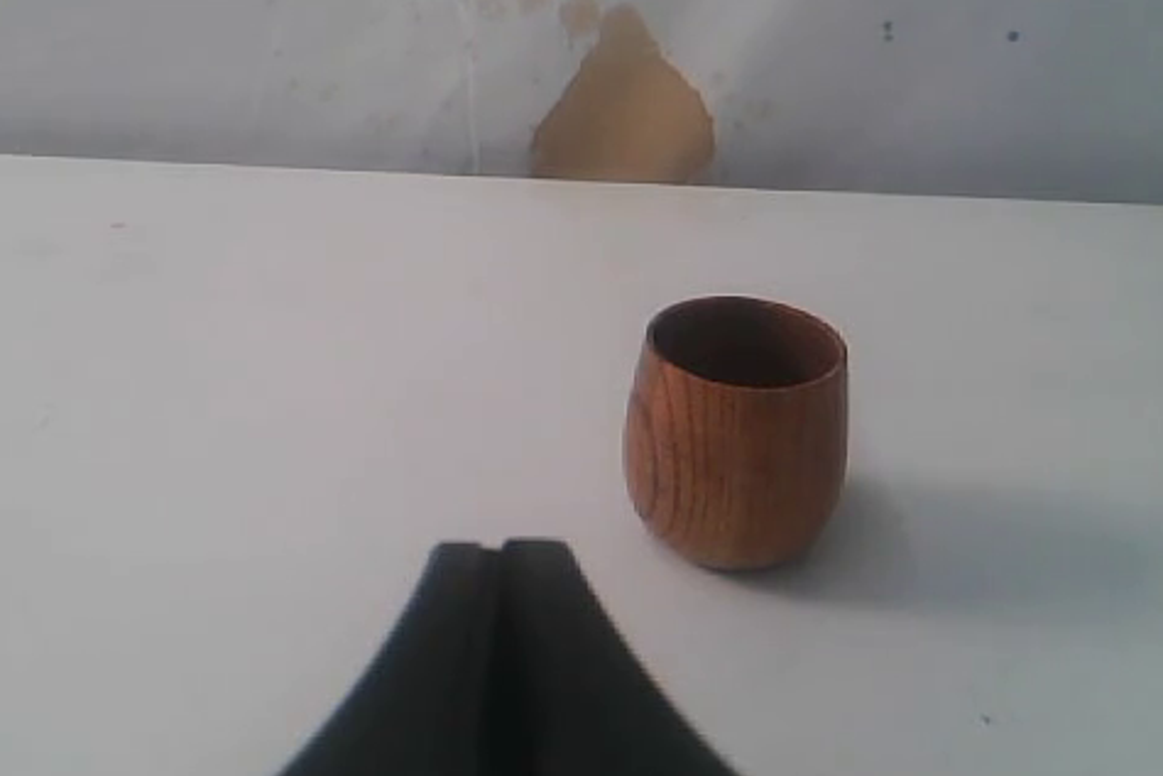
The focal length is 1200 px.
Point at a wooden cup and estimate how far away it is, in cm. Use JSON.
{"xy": [735, 427], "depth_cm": 38.1}
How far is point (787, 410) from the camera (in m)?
0.38
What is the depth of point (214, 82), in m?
0.76
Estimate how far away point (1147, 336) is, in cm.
57.4
